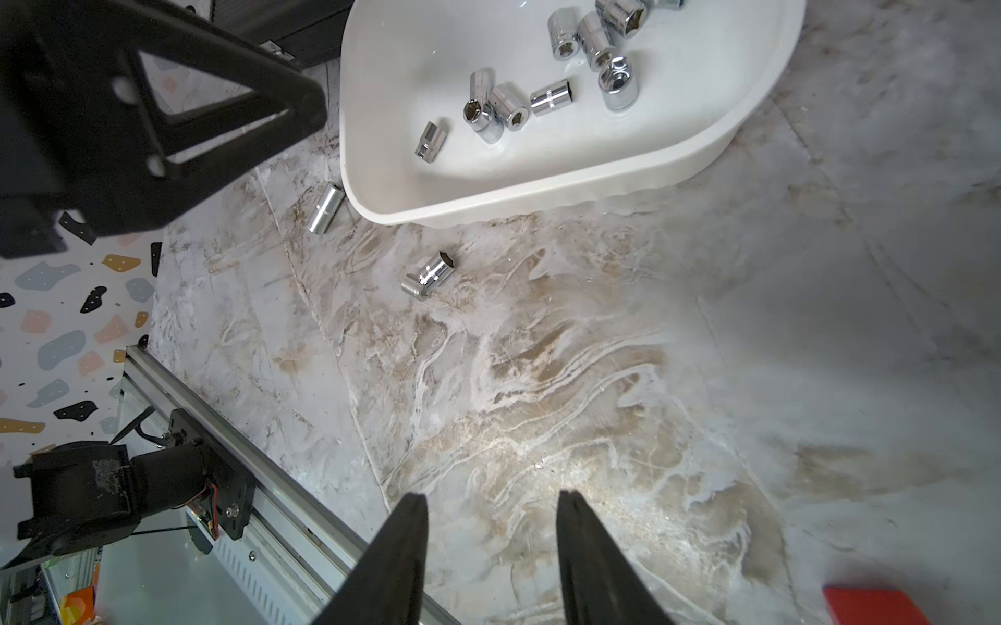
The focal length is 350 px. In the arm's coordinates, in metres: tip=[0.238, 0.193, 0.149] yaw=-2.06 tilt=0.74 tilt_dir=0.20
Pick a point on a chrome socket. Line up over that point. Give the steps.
Chrome socket: at (564, 40)
Spot straight below the gripper: (607, 419)
Error right in the image ≈ -0.017 m
Error up in the image ≈ 0.220 m
Image right, in the arm's axes = (cos(yaw), sin(yaw)) = (cos(-2.06), sin(-2.06)) = (-0.470, -0.883)
Image up, in the arm's axes = (-sin(yaw), cos(yaw)) = (0.883, -0.470)
Move = error right * image right + error up * image up = -0.017 * (-0.470, -0.883) + 0.220 * (0.883, -0.470) = (0.202, -0.088) m
Goal = tip + move = (0.238, 0.193) + (0.202, -0.088) = (0.440, 0.105) m
Length of the move = sqrt(0.202^2 + (-0.088)^2) = 0.220 m
Lined up before moving (within 0.02 m)? 0.220 >= 0.02, so no
